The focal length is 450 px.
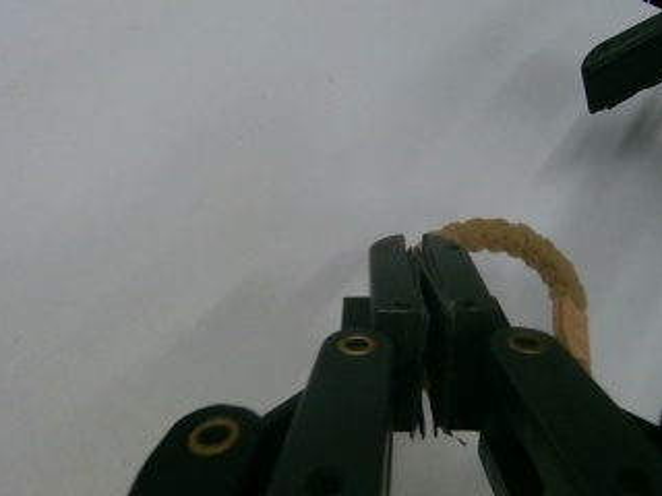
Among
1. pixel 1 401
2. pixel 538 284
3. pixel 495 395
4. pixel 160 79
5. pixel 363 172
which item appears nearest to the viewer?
pixel 495 395

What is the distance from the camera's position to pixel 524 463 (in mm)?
62

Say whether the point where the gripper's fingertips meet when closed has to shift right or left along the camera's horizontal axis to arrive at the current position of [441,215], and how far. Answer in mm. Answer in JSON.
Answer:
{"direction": "right", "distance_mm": 24}

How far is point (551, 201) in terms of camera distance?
175mm

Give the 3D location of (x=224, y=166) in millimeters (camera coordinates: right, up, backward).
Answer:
(-41, 32, -178)

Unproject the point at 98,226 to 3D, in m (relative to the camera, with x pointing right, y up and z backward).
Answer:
(-0.081, 0.008, -0.163)

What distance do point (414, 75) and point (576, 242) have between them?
0.105m

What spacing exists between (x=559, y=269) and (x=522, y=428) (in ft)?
0.181

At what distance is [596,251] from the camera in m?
0.164

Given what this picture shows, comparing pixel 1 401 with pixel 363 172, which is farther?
pixel 363 172

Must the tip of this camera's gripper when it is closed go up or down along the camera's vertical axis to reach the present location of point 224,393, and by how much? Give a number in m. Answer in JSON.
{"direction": "down", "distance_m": 0.036}

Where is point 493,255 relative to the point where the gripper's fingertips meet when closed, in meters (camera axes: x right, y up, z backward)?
(0.041, 0.005, -0.050)

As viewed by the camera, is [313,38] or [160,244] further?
[313,38]

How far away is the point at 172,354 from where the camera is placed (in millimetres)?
141

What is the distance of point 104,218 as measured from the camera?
16.5cm

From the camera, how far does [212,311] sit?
5.86 inches

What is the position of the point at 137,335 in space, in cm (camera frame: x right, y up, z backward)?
(-6.0, -2.7, -14.4)

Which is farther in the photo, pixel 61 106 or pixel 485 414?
pixel 61 106

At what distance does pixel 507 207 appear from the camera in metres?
0.173

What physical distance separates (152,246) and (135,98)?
7.4 cm

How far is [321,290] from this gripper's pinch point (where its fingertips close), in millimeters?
47

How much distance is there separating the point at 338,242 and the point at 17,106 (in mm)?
142

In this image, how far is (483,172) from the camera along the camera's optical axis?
0.594 feet

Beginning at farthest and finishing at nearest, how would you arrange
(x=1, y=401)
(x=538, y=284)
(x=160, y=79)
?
(x=160, y=79) > (x=538, y=284) > (x=1, y=401)

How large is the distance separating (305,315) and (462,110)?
11.8 cm

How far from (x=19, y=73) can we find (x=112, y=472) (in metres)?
0.168

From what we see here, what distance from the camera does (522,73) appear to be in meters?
0.212
